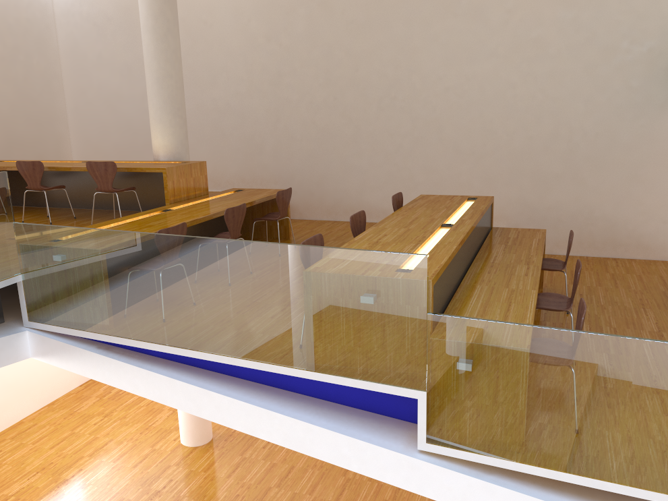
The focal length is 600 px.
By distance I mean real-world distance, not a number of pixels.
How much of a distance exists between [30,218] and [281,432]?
4810mm

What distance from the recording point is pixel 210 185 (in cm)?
893

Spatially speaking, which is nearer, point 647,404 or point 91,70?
point 647,404

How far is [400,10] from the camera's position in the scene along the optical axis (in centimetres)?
742

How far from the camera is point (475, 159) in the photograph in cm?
750

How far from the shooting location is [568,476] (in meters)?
3.04

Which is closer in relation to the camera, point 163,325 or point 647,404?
point 647,404

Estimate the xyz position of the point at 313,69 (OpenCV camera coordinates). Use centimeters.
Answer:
(-28, -242, 797)

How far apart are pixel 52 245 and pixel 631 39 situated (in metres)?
6.24

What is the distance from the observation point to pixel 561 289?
6031 mm

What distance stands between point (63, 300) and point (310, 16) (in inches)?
202

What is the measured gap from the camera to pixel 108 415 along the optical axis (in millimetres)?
9114

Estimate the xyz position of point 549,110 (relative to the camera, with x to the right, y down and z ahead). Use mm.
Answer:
(2551, -1650, 7079)

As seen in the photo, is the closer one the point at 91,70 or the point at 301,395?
the point at 301,395

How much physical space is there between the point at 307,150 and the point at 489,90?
8.33 feet

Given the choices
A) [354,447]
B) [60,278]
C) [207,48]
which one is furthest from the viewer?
[207,48]

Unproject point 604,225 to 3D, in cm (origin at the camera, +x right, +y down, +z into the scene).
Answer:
(323, -30, 715)

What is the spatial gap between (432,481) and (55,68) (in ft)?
28.7

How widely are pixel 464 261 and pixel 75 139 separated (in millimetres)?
7512

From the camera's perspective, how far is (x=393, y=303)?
3.25 m

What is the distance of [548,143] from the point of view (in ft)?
23.5

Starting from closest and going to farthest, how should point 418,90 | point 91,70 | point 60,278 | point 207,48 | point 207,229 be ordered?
point 60,278
point 207,229
point 418,90
point 207,48
point 91,70

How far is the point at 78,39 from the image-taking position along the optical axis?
9.17m
